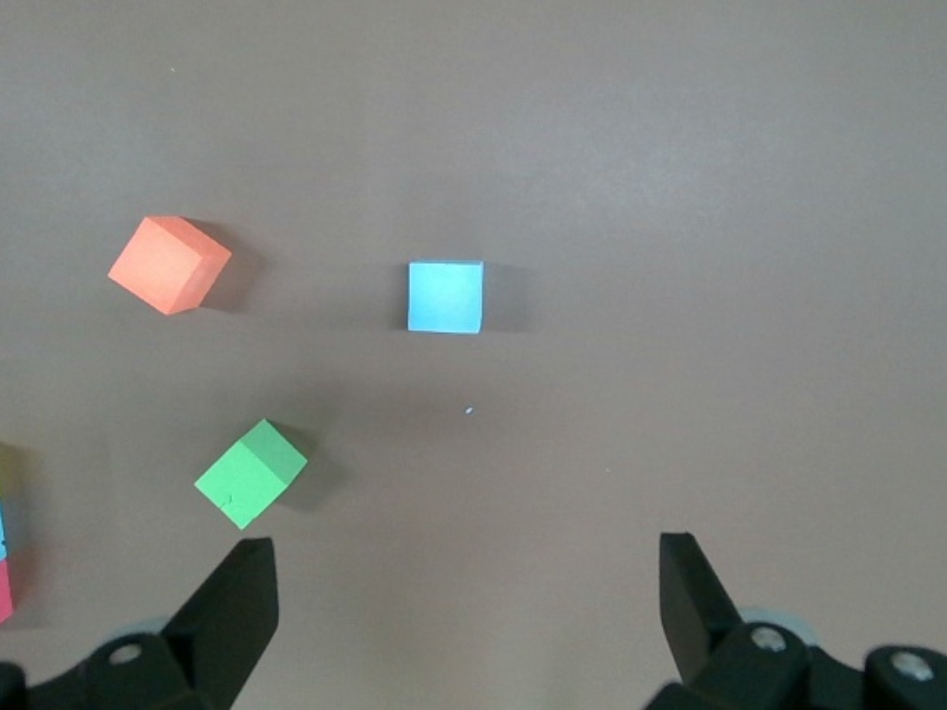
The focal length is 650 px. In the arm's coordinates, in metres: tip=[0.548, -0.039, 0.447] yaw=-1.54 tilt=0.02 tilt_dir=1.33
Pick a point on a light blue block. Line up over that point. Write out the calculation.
Light blue block: at (445, 289)
Spot straight below the gripper: (504, 320)
Offset right in the image ≈ -0.048 m
Offset up in the image ≈ 0.034 m
Image right, in the arm's axes = (cos(yaw), sin(yaw)) = (cos(-1.54), sin(-1.54)) = (0.031, -1.000)
Image up, in the arm's axes = (-sin(yaw), cos(yaw)) = (1.000, 0.031)
Move = offset right × image right + offset up × image up = -0.048 × (0.031, -1.000) + 0.034 × (1.000, 0.031) = (0.033, 0.049) m
Target = tip + move = (0.548, -0.039) + (0.033, 0.049) = (0.581, 0.010) m
Distance to move = √(0.033² + 0.049²) = 0.059 m
Lined up already (within 0.02 m)? 0.059 ≥ 0.02, so no
